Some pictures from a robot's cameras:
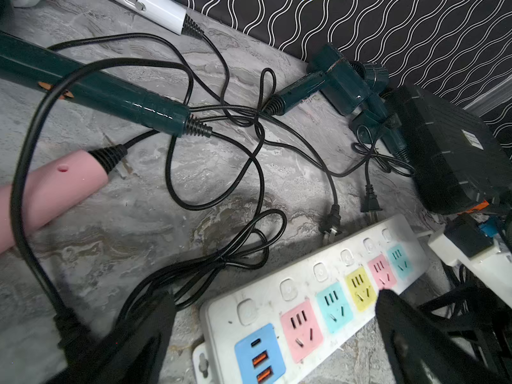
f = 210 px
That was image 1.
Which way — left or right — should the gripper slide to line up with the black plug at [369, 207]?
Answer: right
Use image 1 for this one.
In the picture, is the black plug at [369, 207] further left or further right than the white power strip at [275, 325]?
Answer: right
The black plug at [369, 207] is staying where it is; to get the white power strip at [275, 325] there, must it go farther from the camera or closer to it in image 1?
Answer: farther
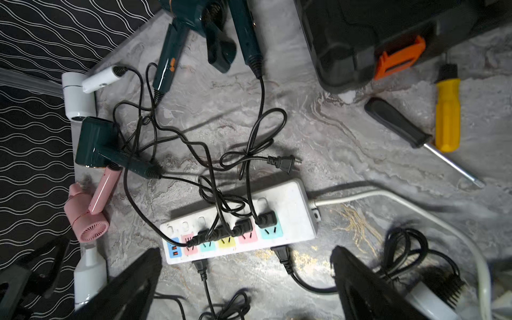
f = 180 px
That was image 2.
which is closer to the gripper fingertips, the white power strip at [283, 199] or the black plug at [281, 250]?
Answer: the white power strip
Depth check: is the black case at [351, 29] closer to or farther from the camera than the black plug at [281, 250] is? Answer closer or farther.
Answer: closer
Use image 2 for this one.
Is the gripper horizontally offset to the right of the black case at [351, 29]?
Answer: no
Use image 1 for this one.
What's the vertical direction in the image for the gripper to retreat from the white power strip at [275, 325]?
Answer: up
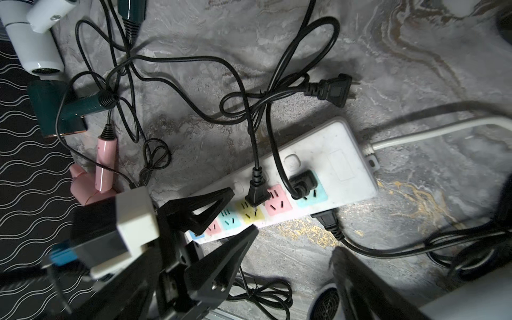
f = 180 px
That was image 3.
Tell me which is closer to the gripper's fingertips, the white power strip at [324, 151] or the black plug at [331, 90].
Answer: the white power strip
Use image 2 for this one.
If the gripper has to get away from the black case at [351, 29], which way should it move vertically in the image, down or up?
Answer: down
